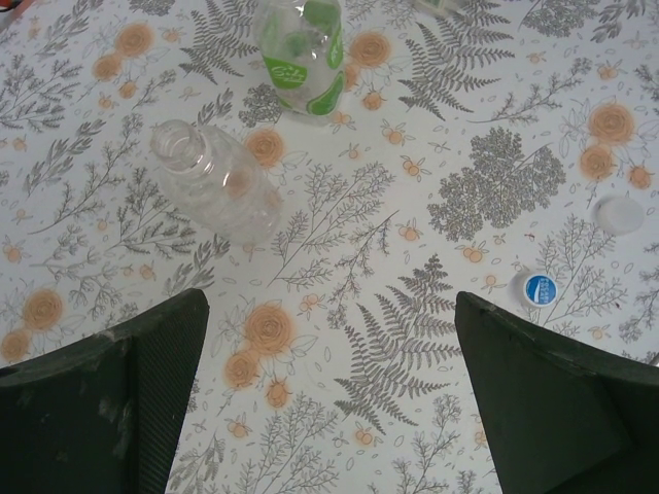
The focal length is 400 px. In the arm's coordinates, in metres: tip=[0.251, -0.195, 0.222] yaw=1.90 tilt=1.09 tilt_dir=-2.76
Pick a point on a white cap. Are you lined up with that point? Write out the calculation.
White cap: at (619, 215)
Where the gripper would land, going straight down: (352, 320)
Gap right in the picture ~ 0.235 m
Gap up in the picture ~ 0.090 m
Picture right, in the arm's axes = (cos(yaw), sin(yaw)) = (cos(1.90), sin(1.90)) = (-0.323, 0.946)
Picture up, in the arm's axes = (-sin(yaw), cos(yaw)) = (-0.946, -0.323)
Move = gap right * picture right + gap up * picture up = 0.235 * (-0.323, 0.946) + 0.090 * (-0.946, -0.323) = (-0.161, 0.193) m
Goal = tip + move = (0.251, -0.195) + (-0.161, 0.193) = (0.090, -0.002) m
Distance to move = sqrt((-0.161)**2 + 0.193**2) = 0.251 m
Lined up (within 0.02 m)? 0.251 >= 0.02, so no
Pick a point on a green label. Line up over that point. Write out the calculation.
Green label: at (289, 76)
Where the gripper would land, going straight down: (352, 320)
Gap right in the picture ~ -0.044 m
Gap up in the picture ~ 0.185 m
Picture right, in the arm's axes = (cos(yaw), sin(yaw)) = (cos(1.90), sin(1.90)) = (-0.323, 0.946)
Picture up, in the arm's axes = (-sin(yaw), cos(yaw)) = (-0.946, -0.323)
Move = gap right * picture right + gap up * picture up = -0.044 * (-0.323, 0.946) + 0.185 * (-0.946, -0.323) = (-0.161, -0.101) m
Goal = tip + move = (0.251, -0.195) + (-0.161, -0.101) = (0.090, -0.296) m
Distance to move = sqrt((-0.161)**2 + (-0.101)**2) = 0.190 m
Already lined up (within 0.02 m)? 0.190 >= 0.02, so no
